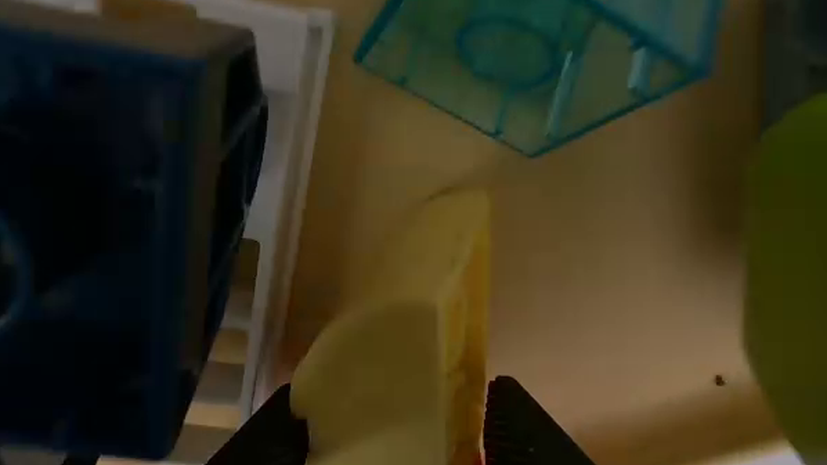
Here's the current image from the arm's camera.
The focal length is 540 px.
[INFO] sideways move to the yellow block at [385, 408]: 2 millimetres to the left
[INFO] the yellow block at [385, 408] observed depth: 68 millimetres
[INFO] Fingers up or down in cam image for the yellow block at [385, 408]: Up
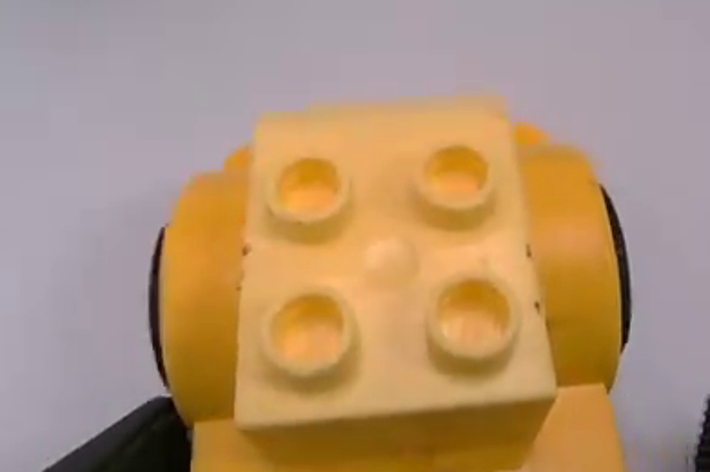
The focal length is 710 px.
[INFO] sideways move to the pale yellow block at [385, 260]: 6 millimetres to the left
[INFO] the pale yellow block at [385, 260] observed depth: 73 millimetres
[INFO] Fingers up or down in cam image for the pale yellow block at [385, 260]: Up
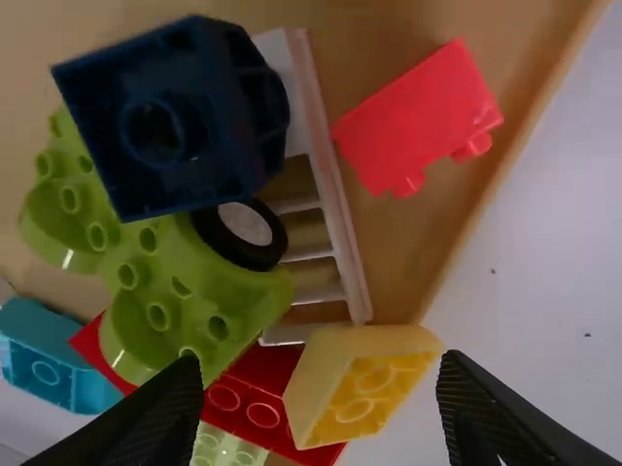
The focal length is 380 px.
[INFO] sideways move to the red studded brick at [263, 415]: 21 millimetres to the left
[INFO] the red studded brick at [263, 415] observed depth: 141 millimetres
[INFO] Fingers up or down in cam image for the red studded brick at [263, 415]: Down
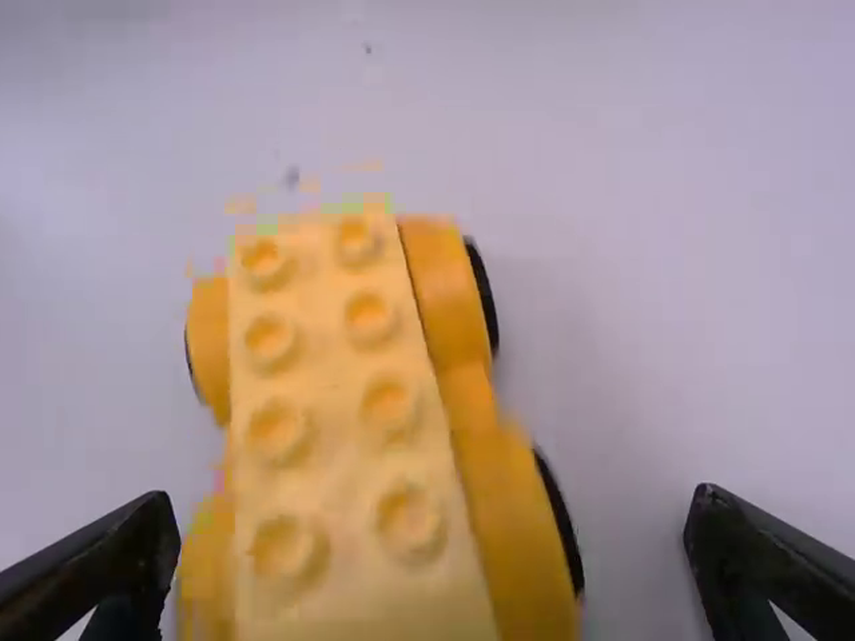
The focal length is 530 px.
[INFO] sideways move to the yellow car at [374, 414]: 9 millimetres to the left
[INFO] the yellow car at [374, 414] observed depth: 76 millimetres
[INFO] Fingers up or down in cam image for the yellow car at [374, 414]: Up
